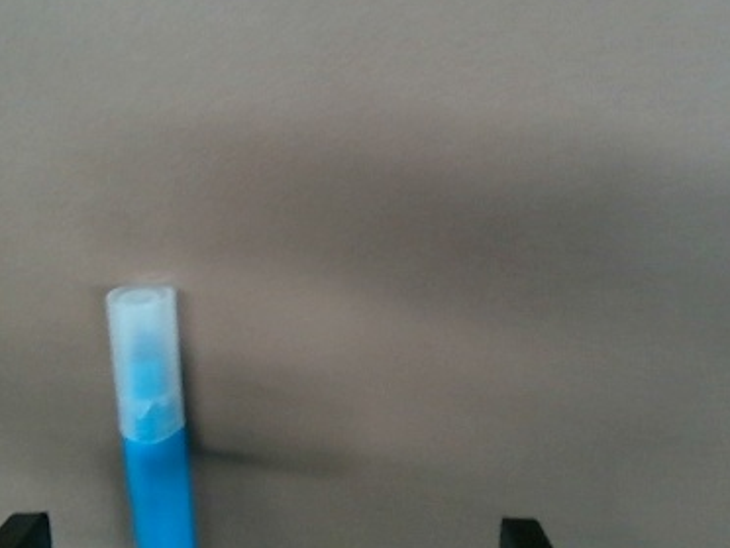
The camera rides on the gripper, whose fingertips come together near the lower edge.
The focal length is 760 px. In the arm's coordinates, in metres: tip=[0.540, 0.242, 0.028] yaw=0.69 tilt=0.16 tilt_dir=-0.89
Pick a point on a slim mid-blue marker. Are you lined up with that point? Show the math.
Slim mid-blue marker: pixel (144, 354)
Going straight down, the gripper lands at: (291, 456)
Gap right in the image ≈ -0.034 m
Gap up in the image ≈ 0.032 m
Image right, in the arm's axes = (cos(yaw), sin(yaw)) = (cos(0.69), sin(0.69)) = (0.771, 0.637)
Image up, in the arm's axes = (-sin(yaw), cos(yaw)) = (-0.637, 0.771)
Move = gap right × image right + gap up × image up = -0.034 × (0.771, 0.637) + 0.032 × (-0.637, 0.771) = (-0.047, 0.003) m
Goal = tip + move = (0.540, 0.242) + (-0.047, 0.003) = (0.493, 0.245) m
Distance to move = √((-0.047)² + 0.003²) = 0.047 m
Lined up (within 0.02 m)? 0.047 ≥ 0.02, so no
